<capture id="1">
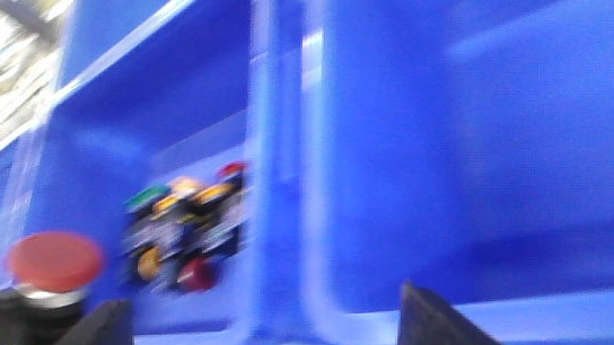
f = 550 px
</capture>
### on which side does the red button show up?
Left

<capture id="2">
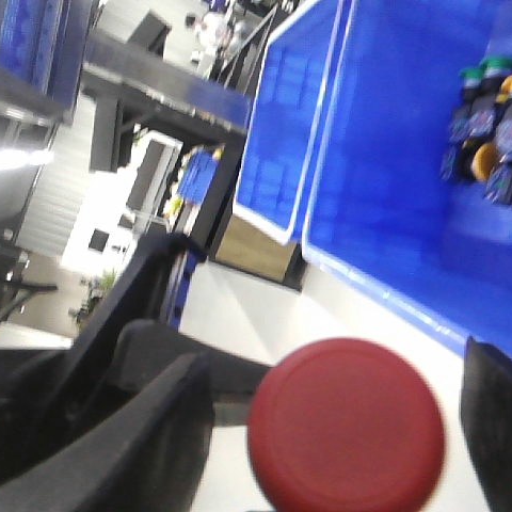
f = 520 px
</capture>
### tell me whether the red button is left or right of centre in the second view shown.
Right

